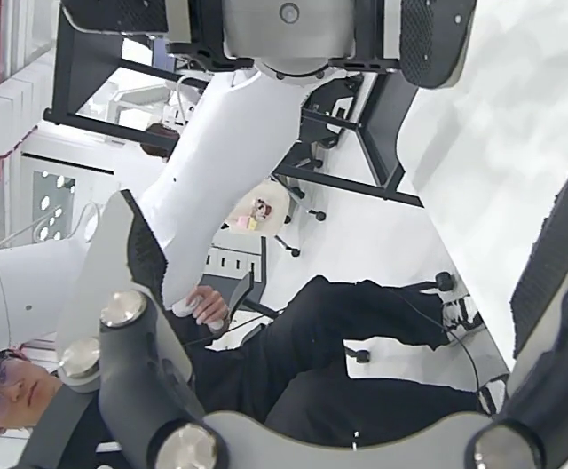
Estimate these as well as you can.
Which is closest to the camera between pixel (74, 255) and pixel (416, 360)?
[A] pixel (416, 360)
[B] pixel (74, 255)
B
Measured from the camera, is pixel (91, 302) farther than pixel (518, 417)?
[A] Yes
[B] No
A
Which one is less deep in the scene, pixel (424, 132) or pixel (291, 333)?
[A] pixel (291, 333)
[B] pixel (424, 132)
B
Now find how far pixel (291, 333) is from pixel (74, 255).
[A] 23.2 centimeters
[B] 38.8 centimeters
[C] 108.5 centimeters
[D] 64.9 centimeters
D
